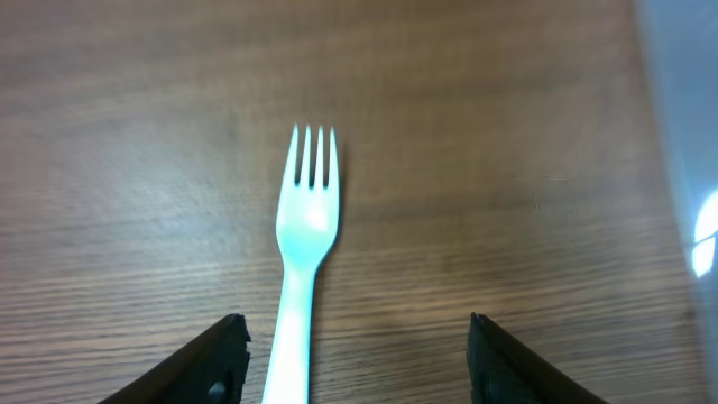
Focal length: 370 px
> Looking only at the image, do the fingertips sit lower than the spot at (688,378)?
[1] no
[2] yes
1
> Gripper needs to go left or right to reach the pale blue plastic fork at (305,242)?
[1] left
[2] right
1
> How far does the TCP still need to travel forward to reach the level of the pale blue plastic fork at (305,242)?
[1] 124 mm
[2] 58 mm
2
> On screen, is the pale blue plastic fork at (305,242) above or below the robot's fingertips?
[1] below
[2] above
2
